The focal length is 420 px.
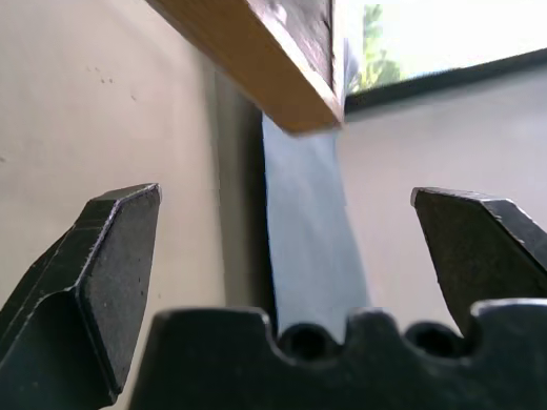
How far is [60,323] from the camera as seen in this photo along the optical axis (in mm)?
60

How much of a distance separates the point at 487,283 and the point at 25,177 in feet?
0.54

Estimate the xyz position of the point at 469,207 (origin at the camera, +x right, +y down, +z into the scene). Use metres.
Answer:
(0.038, 0.000, 0.081)

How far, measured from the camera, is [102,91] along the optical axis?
219 mm

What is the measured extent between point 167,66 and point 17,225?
0.546 feet

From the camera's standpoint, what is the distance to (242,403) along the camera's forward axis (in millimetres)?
43

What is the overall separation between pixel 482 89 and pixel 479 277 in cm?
87.9

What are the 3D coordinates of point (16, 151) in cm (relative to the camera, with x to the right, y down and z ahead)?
(-10.3, -2.1, 16.1)

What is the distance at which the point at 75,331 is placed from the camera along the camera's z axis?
0.204ft

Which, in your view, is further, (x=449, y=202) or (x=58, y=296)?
(x=449, y=202)

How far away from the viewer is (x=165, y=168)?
259mm

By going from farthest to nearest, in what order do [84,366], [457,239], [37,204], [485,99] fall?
1. [485,99]
2. [37,204]
3. [457,239]
4. [84,366]

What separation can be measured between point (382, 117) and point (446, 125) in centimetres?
12.6

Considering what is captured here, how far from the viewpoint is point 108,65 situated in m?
0.23

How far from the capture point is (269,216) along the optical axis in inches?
11.36

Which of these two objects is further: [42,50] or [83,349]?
[42,50]

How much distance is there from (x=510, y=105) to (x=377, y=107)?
0.25m

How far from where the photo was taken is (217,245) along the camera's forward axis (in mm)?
291

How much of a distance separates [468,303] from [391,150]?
2.587ft

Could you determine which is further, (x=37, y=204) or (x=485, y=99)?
(x=485, y=99)

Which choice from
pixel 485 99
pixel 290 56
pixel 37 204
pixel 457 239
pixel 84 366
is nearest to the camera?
pixel 84 366

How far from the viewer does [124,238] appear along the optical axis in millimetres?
78

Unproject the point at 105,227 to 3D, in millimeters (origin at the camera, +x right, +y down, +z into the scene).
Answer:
(-29, 4, 72)
